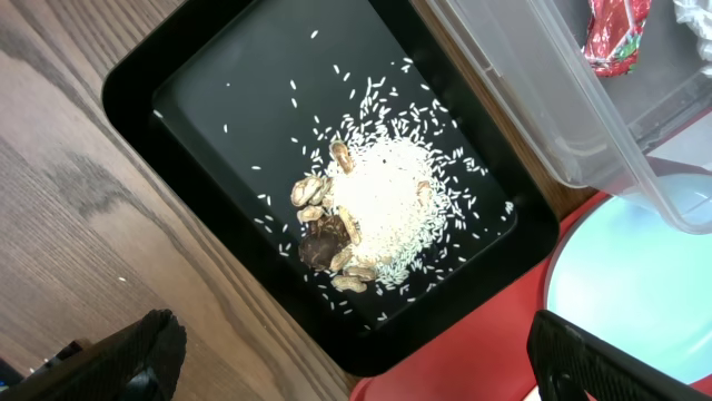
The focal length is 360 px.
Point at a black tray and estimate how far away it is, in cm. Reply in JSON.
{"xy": [211, 68], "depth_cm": 25.0}
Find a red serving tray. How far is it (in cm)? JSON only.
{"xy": [471, 365], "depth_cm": 31.2}
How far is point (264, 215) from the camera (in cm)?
27.4
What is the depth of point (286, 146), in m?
0.26
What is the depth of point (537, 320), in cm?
9.1
